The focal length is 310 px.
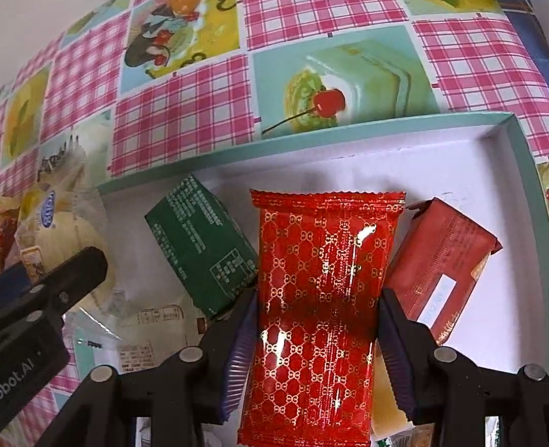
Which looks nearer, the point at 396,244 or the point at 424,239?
the point at 424,239

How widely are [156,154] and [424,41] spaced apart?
0.210 meters

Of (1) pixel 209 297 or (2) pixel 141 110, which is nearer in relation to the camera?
(1) pixel 209 297

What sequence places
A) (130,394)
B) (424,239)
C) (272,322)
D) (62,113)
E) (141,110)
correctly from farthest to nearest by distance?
(62,113) → (141,110) → (424,239) → (272,322) → (130,394)

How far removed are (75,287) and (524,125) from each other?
10.55 inches

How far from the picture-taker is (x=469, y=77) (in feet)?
0.534

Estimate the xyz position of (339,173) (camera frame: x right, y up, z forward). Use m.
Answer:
(0.037, 0.028, 0.174)

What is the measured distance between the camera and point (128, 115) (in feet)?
0.752

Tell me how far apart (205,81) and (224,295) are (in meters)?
0.155

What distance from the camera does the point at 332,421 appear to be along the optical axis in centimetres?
9.8

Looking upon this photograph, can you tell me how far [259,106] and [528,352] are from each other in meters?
0.232

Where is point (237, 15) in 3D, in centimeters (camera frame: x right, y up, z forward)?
(-3.6, 17.1, 21.6)

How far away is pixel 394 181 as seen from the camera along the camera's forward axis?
0.165m

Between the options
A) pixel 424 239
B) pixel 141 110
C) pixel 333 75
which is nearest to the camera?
pixel 424 239

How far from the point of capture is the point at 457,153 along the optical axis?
157 millimetres

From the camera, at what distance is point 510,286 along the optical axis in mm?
136

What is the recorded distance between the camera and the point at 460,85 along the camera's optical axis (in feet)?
0.538

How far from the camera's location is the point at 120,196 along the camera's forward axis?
19.9cm

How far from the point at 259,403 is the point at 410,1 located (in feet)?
0.914

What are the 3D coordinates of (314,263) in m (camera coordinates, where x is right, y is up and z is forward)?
(0.014, -0.014, 0.111)

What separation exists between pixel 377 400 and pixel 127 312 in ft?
0.508

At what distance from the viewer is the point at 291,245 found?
114mm

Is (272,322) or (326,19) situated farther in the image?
(326,19)
